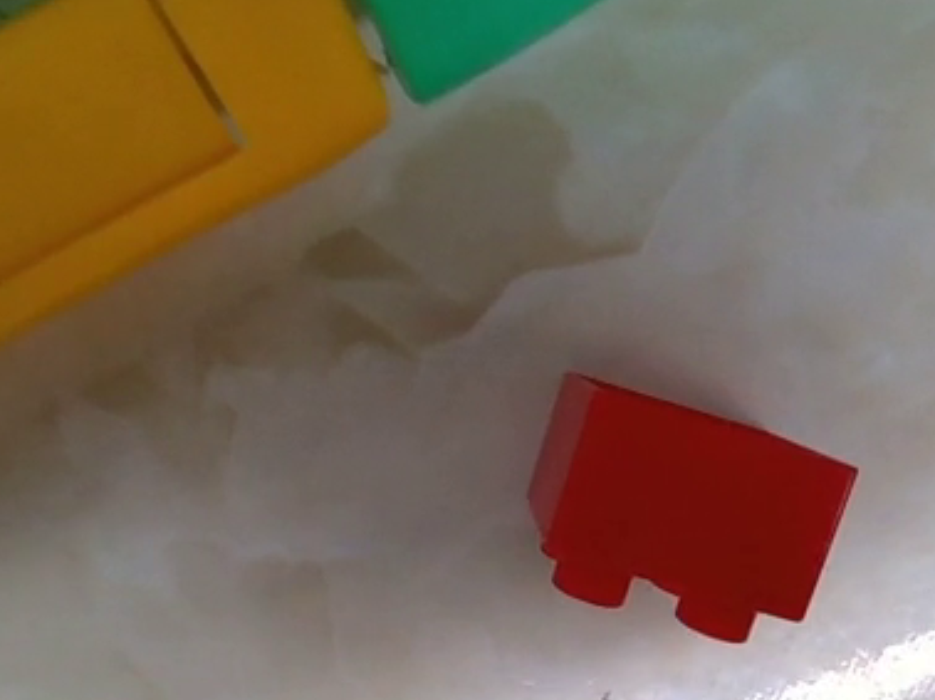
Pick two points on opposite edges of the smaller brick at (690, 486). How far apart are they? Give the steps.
Actual size ≈ 2.1 cm
Edges: (660, 590), (712, 415)
Apparent size = sqrt((712 - 660)^2 + (590 - 415)^2) = 183 px
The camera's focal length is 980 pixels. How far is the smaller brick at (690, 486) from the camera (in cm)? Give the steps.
Depth = focal length * actual size / apparent size = 980 * 2.1 / 183 = 11.2 cm
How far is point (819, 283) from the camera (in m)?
0.137
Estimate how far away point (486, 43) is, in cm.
9.9
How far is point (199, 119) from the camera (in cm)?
9.7
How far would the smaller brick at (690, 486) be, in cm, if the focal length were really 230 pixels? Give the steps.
Depth = focal length * actual size / apparent size = 230 * 2.1 / 183 = 2.6 cm
